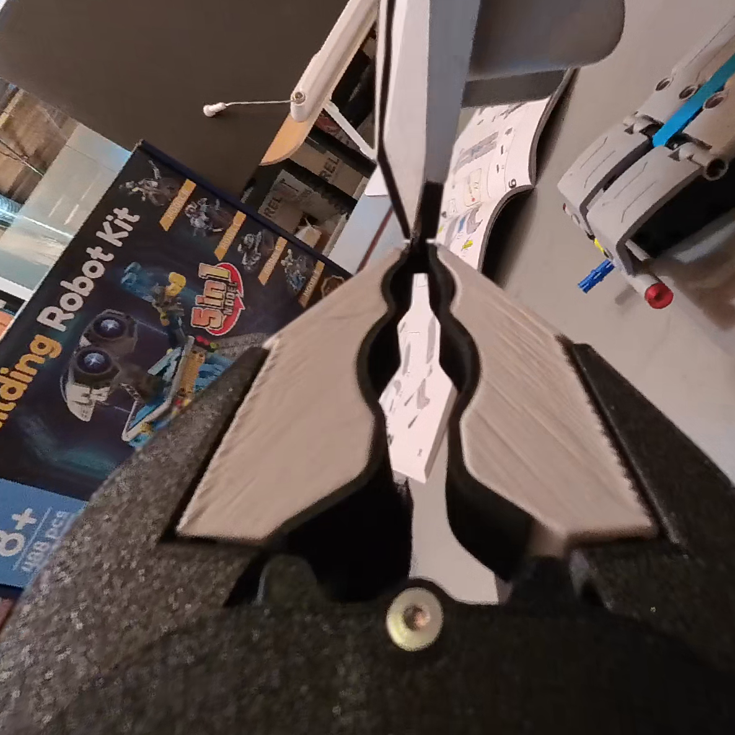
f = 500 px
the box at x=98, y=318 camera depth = 39.9 centimeters
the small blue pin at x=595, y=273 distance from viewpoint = 18.4 centimeters
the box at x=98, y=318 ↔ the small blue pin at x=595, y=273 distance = 36.0 centimeters
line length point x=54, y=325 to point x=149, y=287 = 6.7 centimeters
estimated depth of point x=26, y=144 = 468.0 centimeters
